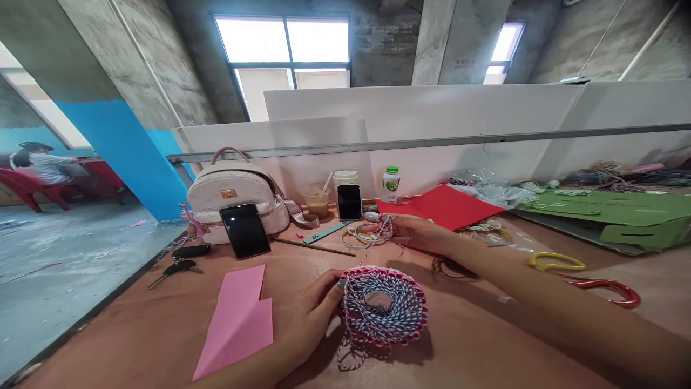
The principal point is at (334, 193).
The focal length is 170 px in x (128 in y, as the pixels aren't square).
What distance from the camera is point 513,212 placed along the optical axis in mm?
555

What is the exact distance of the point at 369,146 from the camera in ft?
1.81

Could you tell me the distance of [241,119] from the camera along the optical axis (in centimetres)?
336.8

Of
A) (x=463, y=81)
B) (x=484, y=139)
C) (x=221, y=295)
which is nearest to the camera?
(x=221, y=295)

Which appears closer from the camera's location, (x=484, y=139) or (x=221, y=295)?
(x=221, y=295)

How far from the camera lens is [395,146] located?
561 millimetres

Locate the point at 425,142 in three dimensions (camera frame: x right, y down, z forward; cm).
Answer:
(31.7, -23.7, 59.4)

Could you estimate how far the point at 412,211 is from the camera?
23.46 inches

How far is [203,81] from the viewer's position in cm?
249.9

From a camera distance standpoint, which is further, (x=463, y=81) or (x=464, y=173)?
(x=463, y=81)

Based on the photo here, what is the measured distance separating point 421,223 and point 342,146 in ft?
1.32

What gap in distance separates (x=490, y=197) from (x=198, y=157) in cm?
95.8

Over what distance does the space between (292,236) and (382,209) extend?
1.032 ft

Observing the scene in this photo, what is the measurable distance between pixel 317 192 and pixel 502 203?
0.59 m

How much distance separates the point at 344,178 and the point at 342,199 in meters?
0.59

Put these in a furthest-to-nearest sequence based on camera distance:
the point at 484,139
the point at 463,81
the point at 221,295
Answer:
the point at 463,81, the point at 484,139, the point at 221,295

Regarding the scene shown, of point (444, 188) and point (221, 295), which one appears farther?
point (444, 188)

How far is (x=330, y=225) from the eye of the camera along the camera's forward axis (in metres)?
0.54

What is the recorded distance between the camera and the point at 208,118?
2.76 m

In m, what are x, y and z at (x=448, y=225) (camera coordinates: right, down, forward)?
(0.339, 0.123, 0.507)

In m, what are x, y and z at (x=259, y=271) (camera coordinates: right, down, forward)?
(-0.159, 0.220, 0.363)

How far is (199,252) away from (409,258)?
518mm

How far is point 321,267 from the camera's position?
372 millimetres
